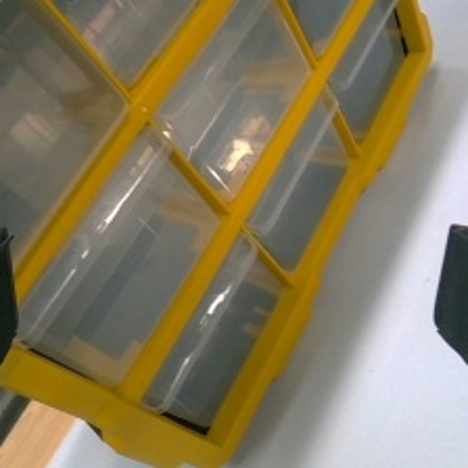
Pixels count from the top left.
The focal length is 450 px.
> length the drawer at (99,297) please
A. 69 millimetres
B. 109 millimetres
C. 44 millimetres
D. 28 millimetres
B.
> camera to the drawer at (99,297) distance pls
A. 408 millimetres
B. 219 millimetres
B.
